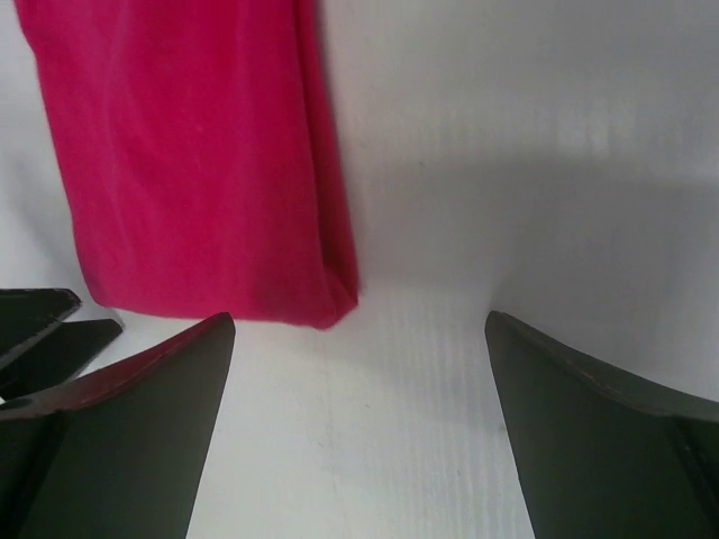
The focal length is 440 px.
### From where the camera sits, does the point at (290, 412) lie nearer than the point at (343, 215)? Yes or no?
No

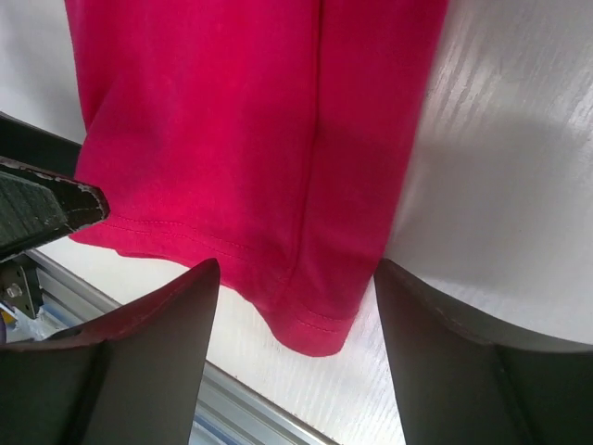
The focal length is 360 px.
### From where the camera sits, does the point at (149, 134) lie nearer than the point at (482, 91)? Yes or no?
No

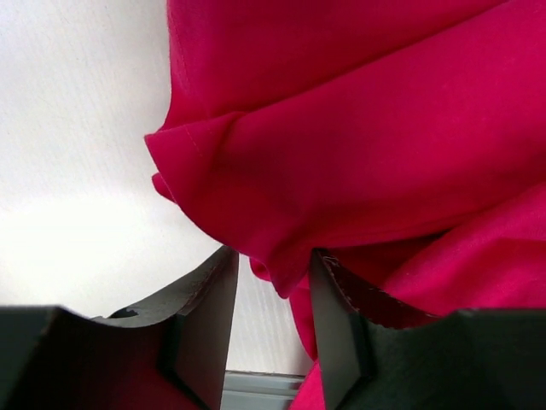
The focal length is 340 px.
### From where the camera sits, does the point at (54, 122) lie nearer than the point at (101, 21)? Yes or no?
No

